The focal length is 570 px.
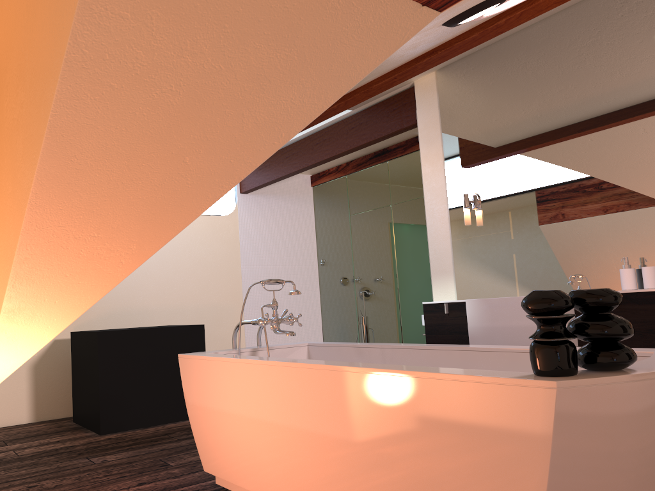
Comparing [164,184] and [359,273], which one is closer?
[164,184]

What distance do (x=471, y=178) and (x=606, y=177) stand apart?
3.02 feet

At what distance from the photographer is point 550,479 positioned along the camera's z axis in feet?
4.24

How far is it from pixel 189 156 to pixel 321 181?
17.9 ft

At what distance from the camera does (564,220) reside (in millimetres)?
3306

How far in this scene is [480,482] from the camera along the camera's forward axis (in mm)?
1443

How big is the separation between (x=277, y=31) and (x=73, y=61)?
44 centimetres

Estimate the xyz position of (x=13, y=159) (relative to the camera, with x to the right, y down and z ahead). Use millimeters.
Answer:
(-882, -306, 1594)

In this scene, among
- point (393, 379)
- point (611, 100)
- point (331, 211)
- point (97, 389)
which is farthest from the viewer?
point (331, 211)

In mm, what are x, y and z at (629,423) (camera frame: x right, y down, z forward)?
(700, 360, 1313)

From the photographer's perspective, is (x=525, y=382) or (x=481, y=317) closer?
(x=525, y=382)

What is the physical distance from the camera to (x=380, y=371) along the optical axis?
5.60ft

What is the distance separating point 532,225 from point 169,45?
2.77m

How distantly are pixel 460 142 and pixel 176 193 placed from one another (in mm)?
2763

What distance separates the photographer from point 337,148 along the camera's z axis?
5.04 metres

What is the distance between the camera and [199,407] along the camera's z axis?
2730mm

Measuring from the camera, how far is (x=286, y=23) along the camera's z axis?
128 centimetres

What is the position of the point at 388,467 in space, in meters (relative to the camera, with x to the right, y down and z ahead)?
(0.18, 0.60, 1.71)

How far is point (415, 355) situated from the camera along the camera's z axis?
2552mm

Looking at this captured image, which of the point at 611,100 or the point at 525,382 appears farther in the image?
the point at 611,100

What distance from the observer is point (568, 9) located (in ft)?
10.9

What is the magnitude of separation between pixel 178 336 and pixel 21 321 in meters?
2.80

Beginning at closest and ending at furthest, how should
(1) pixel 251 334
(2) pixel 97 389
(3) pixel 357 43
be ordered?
(3) pixel 357 43, (2) pixel 97 389, (1) pixel 251 334
